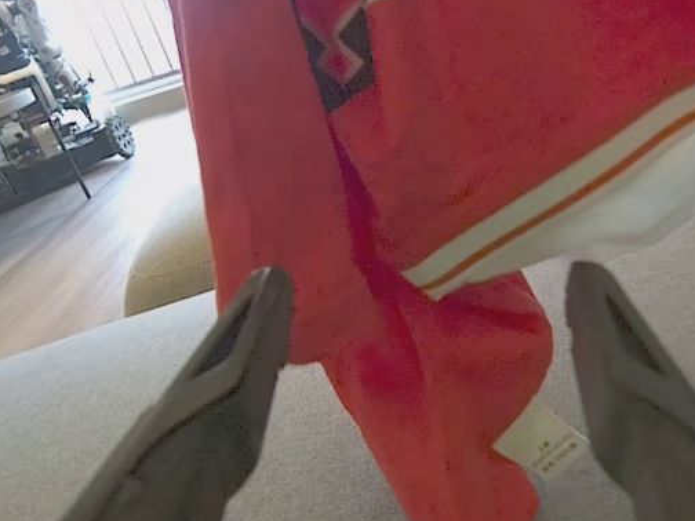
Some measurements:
Of the surface at column 54, row 2 and the surface at column 7, row 214, the more distant from the viewpoint is the surface at column 54, row 2.
The camera's distance to the surface at column 93, row 189 is greater than its distance to the surface at column 18, row 261 by 1.9 feet.
From the viewpoint of this photo, the surface at column 97, row 62 is 13.6 feet away.
The surface at column 82, row 4 is at a depth of 13.2 feet.
The distance from the camera to the surface at column 213, row 436 comes out to 0.3 feet.
As the crow flies, the surface at column 82, row 4 to the surface at column 93, row 189 is 5.8 feet.
